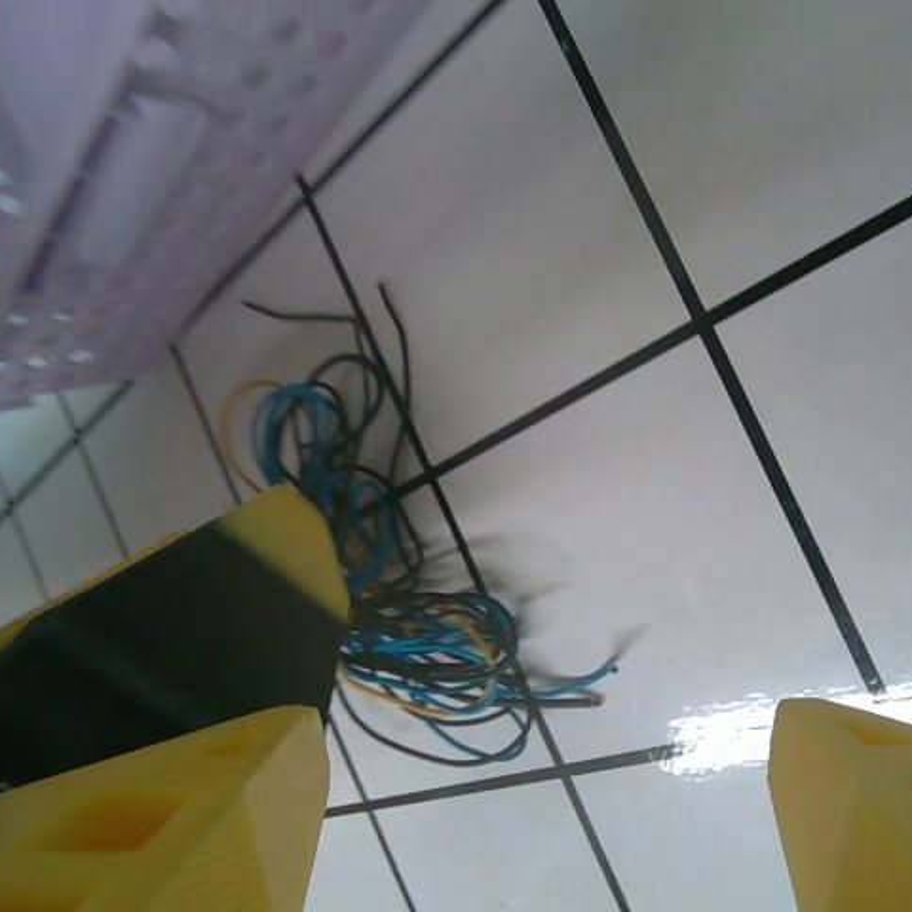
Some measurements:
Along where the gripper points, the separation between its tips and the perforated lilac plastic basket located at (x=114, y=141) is 0.125 m.
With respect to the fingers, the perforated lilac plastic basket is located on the left.
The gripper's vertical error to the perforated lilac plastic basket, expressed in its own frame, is 0.062 m up.
